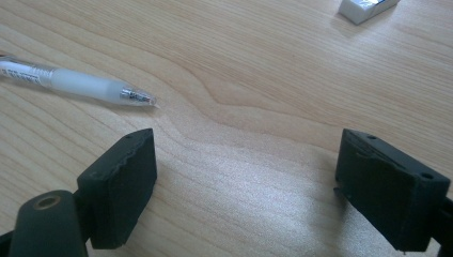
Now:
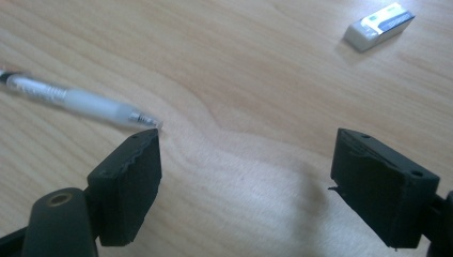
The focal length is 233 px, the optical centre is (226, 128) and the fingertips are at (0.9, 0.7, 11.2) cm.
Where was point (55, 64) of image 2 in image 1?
[41, 49]
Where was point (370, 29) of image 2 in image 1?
[364, 1]
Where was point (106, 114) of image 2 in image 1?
[96, 93]
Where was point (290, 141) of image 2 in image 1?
[290, 112]
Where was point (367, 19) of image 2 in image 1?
out of view
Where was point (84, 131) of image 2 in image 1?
[74, 112]
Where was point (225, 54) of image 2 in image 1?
[219, 32]
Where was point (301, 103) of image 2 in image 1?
[300, 75]
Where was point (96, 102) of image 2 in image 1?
[85, 80]
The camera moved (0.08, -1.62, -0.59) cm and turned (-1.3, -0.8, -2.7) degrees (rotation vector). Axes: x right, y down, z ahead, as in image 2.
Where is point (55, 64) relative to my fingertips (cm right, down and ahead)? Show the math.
Same point in image 1: (41, 49)
Lens distortion: small
Corrected for the turn = (41, 49) rotated by (1.3, 0.8, 2.7) degrees = (49, 35)
Shift in y = 35 - 64 = -29 px
Pixels from centre = 35 - 128 = -93 px
Depth = (focal length * move down - pixels from centre * move ahead) / shift = (233 * (-1.62) - (-93) * (-0.59)) / (-29) = (-377.46 - 54.87) / (-29) = -432.33 / (-29) = 14.9 cm
Right of the camera ~ -11.1 cm
Down from the camera ~ -4.1 cm
Offset = (right, down, depth) - fingertips = (-11.1, -4.1, 14.9) - (0.9, 0.7, 11.2) = (-12.0, -4.8, 3.7) cm
Between the fingers? no
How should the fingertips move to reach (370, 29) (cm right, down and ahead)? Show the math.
Same point in image 1: (364, 1)
Lens distortion: small
Corrected for the turn = (364, 1) rotated by (1.3, 0.8, 2.7) degrees = (376, 0)
Shift in y = 0 - 29 = -29 px
Pixels from centre = 0 - 128 = -128 px
Depth = (focal length * move down - pixels from centre * move ahead) / shift = (233 * (-1.62) - (-128) * (-0.59)) / (-29) = (-377.46 - 75.52) / (-29) = -452.98 / (-29) = 15.6 cm
Right of the camera ~ 9.8 cm
Down from the camera ~ -6.7 cm
Offset = (right, down, depth) - fingertips = (9.8, -6.7, 15.6) - (0.9, 0.7, 11.2) = (8.9, -7.4, 4.4) cm
Between the fingers? no
